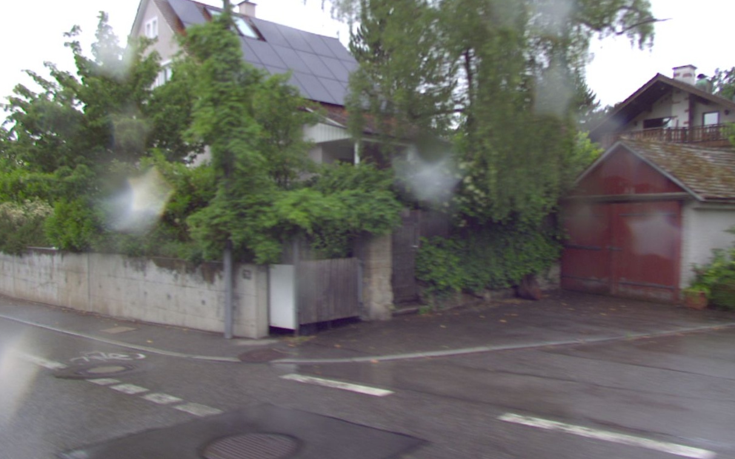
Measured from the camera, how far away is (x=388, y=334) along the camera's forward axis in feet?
31.3

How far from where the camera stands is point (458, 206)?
1206 centimetres

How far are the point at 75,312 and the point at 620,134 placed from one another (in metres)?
13.8

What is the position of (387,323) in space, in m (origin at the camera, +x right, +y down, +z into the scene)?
(0.35, 1.59, 10.46)

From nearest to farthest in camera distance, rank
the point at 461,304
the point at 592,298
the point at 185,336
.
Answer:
the point at 185,336 < the point at 461,304 < the point at 592,298

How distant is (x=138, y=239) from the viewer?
12.4m

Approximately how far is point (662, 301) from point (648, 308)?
0.95m

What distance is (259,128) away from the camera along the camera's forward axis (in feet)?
30.7

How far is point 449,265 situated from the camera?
11.8 m

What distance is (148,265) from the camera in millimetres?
12211

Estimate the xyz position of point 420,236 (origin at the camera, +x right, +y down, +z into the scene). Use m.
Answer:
(1.03, 0.14, 11.81)

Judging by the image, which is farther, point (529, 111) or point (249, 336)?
point (529, 111)

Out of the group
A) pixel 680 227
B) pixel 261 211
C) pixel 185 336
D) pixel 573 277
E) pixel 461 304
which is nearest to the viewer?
pixel 261 211

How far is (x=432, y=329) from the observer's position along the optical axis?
9.95 m

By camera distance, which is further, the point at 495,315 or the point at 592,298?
the point at 592,298

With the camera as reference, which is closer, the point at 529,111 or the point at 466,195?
the point at 529,111

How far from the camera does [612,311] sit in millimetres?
12008

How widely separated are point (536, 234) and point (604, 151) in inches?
99.8

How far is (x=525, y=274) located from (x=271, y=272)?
6.51m

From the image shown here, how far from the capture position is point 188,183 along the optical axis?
41.1 ft

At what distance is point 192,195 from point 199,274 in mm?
2335

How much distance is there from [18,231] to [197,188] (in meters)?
10.00

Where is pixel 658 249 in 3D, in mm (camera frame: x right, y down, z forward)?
(6518, 441, 13611)
